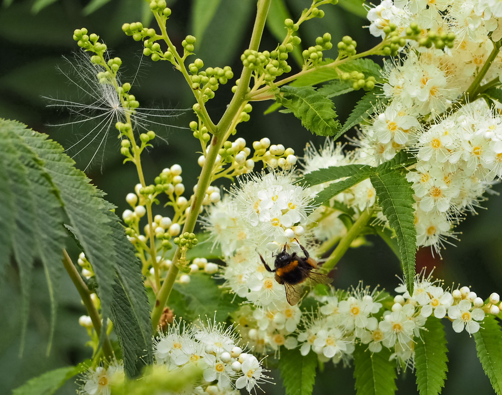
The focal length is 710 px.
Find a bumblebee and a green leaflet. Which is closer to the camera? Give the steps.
Bumblebee: at (295, 272), depth ~ 18.6 cm
Green leaflet: at (398, 213), depth ~ 16.2 cm
Compare the depths: 16.2 < 18.6
Closer: green leaflet
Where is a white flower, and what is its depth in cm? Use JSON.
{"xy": [465, 317], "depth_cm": 17.7}
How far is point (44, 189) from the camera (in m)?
0.130
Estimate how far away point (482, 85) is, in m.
0.180
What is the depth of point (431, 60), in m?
0.176
